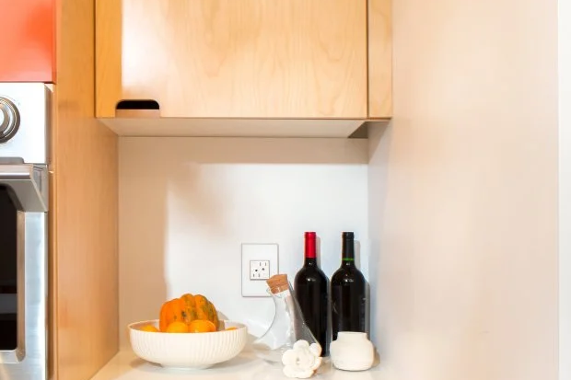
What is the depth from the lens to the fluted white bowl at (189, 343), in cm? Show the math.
Edges: (130, 343), (246, 345)
Real size parallel to the image plane ~ 23.3 cm
Size in the image = sqrt((246 - 130)**2 + (345 - 343)**2) = 116 px
Focal length ~ 760 px
Distance from the camera = focal length * real size / size in the image = 760 * 23.3 / 116 = 152.7 cm
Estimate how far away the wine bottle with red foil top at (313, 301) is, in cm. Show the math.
Edges: (316, 234), (322, 352)
Real size parallel to the image plane ~ 27.1 cm
Size in the image = sqrt((322 - 316)**2 + (352 - 234)**2) = 118 px
Distance from the camera = focal length * real size / size in the image = 760 * 27.1 / 118 = 174.5 cm
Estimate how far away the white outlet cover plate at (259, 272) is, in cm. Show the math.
Edges: (259, 243), (259, 297)
Real size parallel to the image plane ~ 13.1 cm
Size in the image = 297 - 243 = 54 px
Distance from the camera = focal length * real size / size in the image = 760 * 13.1 / 54 = 184.4 cm
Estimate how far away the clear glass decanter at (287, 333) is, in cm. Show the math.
Edges: (267, 279), (313, 376)
Real size parallel to the image plane ~ 23.3 cm
Size in the image = sqrt((313 - 267)**2 + (376 - 279)**2) = 107 px
Distance from the camera = focal length * real size / size in the image = 760 * 23.3 / 107 = 165.5 cm
